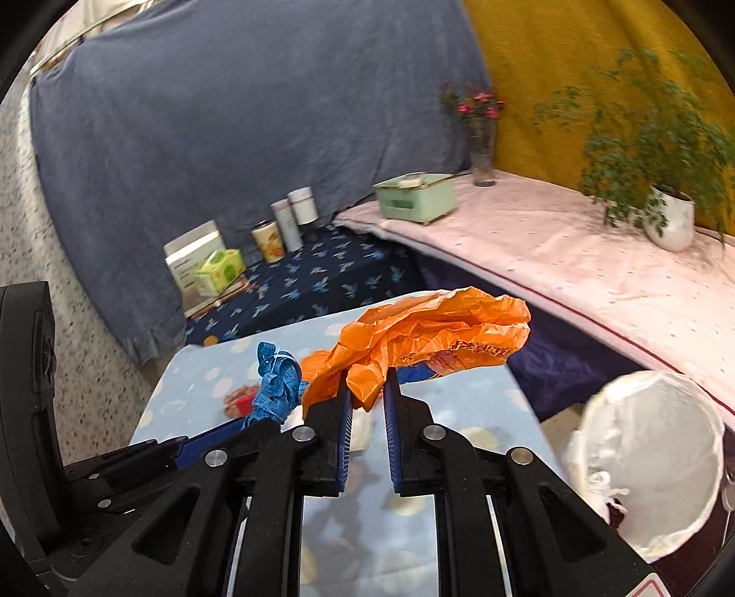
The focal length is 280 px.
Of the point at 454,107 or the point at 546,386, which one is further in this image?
the point at 454,107

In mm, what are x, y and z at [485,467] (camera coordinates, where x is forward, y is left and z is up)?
(68, -33, -45)

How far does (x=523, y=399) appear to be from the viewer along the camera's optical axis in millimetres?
304

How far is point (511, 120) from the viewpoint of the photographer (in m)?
0.828

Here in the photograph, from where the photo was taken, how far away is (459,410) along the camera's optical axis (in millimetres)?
316

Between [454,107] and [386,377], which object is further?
[454,107]

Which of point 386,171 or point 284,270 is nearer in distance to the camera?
point 284,270

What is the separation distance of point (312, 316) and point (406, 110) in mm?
866

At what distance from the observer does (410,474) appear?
67 millimetres

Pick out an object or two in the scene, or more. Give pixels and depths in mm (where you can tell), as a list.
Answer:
- orange plastic bag (427, 335): 128 mm
- white bag (643, 464)

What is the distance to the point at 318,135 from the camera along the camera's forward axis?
864 millimetres

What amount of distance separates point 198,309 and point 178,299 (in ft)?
0.605

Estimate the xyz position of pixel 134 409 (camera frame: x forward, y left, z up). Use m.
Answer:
(0.622, 0.735, -0.315)

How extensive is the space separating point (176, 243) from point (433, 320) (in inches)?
38.70

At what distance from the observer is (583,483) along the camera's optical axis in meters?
0.177

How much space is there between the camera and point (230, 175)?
2.616 ft

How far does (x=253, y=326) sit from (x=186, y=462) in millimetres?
592

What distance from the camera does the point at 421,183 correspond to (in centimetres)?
64.6
